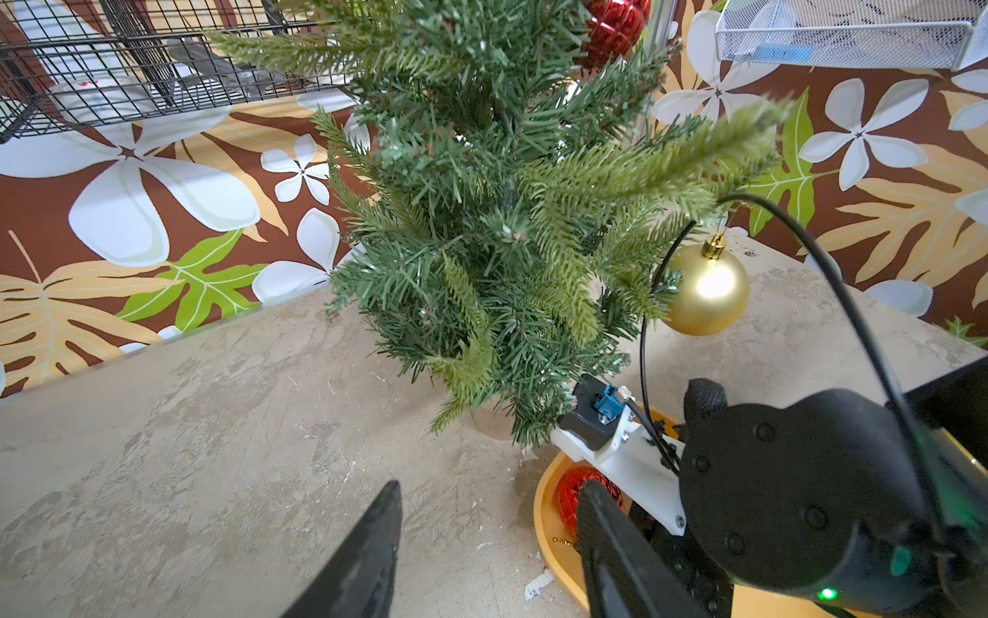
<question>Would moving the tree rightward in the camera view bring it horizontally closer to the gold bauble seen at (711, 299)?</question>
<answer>yes</answer>
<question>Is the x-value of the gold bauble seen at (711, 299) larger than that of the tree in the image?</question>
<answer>yes</answer>
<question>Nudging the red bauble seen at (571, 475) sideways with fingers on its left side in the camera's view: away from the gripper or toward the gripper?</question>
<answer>away from the gripper</answer>
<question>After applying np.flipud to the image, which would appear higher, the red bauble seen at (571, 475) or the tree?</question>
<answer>the red bauble</answer>
